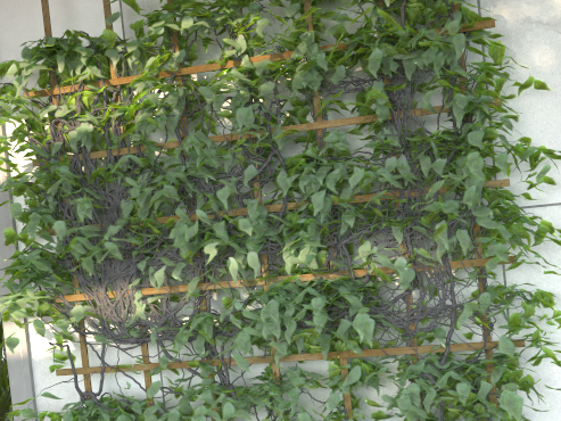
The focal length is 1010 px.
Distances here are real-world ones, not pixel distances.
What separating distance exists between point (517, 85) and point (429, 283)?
0.58 meters

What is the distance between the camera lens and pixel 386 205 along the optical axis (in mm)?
2815

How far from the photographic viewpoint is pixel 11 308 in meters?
3.02

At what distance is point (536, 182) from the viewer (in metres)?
2.61

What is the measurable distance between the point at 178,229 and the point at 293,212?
1.08 ft

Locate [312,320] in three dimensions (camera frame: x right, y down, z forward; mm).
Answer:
(90, 312, 2857)

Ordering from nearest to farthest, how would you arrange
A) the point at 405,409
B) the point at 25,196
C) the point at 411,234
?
the point at 405,409 < the point at 411,234 < the point at 25,196

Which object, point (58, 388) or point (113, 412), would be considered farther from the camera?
point (58, 388)

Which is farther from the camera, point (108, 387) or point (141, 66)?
point (108, 387)

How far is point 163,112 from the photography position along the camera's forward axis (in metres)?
2.94

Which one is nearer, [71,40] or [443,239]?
[443,239]

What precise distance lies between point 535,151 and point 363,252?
552 mm

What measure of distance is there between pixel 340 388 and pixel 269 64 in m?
0.92

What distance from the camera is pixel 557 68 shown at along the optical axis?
284 cm

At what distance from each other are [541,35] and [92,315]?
1.50 metres

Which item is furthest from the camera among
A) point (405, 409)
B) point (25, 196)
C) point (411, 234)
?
point (25, 196)

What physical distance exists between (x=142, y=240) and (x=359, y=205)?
65cm

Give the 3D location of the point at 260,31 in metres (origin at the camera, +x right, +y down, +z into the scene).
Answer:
(-0.06, -0.48, 2.77)

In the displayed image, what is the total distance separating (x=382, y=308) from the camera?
282 cm

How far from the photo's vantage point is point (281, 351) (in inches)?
108

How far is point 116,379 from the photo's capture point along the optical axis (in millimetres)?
3009

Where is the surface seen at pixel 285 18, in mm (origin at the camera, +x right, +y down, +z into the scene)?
(11, -537, 2870)

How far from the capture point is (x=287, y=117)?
286 cm
